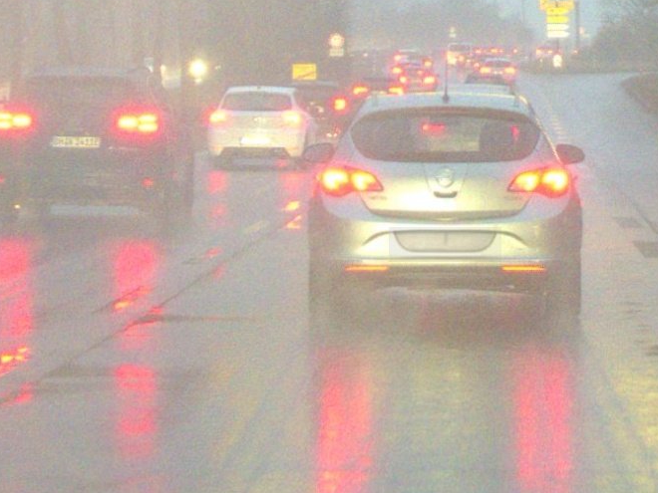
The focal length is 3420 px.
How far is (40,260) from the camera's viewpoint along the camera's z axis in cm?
7289

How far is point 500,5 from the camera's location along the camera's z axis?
7275cm

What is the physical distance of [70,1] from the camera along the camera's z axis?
72.8 meters

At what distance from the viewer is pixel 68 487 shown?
73.0m

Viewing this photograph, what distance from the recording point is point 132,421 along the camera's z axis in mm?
73103

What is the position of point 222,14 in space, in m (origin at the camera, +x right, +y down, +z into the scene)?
(-2.26, -4.92, 72.91)

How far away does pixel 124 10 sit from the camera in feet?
239

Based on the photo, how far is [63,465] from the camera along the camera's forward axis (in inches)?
2868

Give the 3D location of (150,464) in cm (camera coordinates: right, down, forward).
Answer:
(-379, 459, 7297)

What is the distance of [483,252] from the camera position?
2108 centimetres

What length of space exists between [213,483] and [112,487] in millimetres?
2165

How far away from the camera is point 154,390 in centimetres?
7308

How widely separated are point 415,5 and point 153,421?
10440 mm

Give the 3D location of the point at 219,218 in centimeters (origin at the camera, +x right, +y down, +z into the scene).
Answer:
(-232, -59, 7309)
